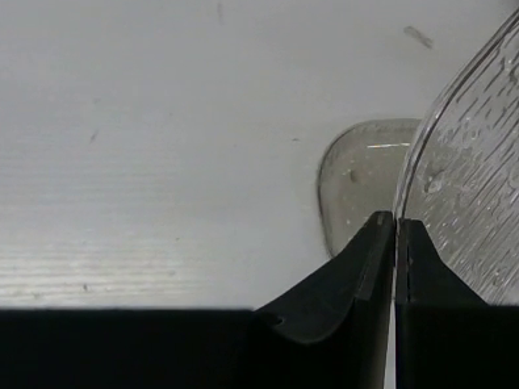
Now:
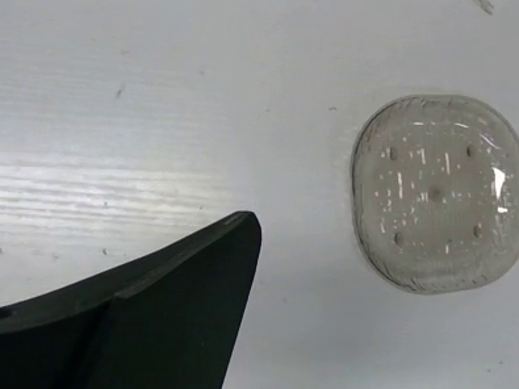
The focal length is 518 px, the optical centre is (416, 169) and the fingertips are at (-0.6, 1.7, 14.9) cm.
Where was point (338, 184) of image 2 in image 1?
[307, 208]
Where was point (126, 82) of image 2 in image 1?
[100, 127]
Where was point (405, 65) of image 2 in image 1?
[357, 95]
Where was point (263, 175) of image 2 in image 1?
[238, 208]
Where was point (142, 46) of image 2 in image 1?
[113, 94]
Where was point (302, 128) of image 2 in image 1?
[269, 158]
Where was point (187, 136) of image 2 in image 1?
[161, 173]
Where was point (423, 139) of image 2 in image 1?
[380, 161]
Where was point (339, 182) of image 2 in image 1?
[308, 206]
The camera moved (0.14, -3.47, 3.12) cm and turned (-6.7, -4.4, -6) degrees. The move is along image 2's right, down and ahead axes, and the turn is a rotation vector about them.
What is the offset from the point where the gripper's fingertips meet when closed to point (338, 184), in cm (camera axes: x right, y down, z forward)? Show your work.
Same point in image 1: (307, 208)
Lens distortion: small
Corrected for the turn = (307, 208) rotated by (6.7, 4.4, 6) degrees = (348, 138)
Parallax in y = 138 - 184 = -46 px
Pixels from centre = 138 - 169 = -31 px
Depth = (focal length * move down - pixels from centre * move ahead) / parallax = (518 * (-3.47) - (-31) * 3.12) / (-46) = (-1797.46 - (-96.72)) / (-46) = -1700.74 / (-46) = 37.0 cm
Right of the camera = (x - centre x) * depth / focal length = (338 - 416) * 37.0 / 518 = -5.6 cm
Down from the camera = (y - centre y) * depth / focal length = (184 - 169) * 37.0 / 518 = 1.1 cm
From the fingertips = (right, down, depth) - fingertips = (-5.6, 1.1, 37.0) - (-0.6, 1.7, 14.9) = (-5.0, -0.6, 22.1) cm
Would the fingertips close on that exact spot? no
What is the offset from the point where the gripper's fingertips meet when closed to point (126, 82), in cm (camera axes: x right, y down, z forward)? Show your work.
Same point in image 1: (100, 127)
Lens distortion: small
Corrected for the turn = (100, 127) rotated by (6.7, 4.4, 6) degrees = (156, 38)
Parallax in y = 38 - 82 = -44 px
Pixels from centre = 38 - 169 = -131 px
Depth = (focal length * move down - pixels from centre * move ahead) / parallax = (518 * (-3.47) - (-131) * 3.12) / (-44) = (-1797.46 - (-408.72)) / (-44) = -1388.74 / (-44) = 31.6 cm
Right of the camera: about -17.9 cm
Down from the camera: about -5.4 cm
From the fingertips = (right, down, depth) - fingertips = (-17.9, -5.4, 31.6) - (-0.6, 1.7, 14.9) = (-17.3, -7.1, 16.7) cm
Would the fingertips close on that exact spot? no
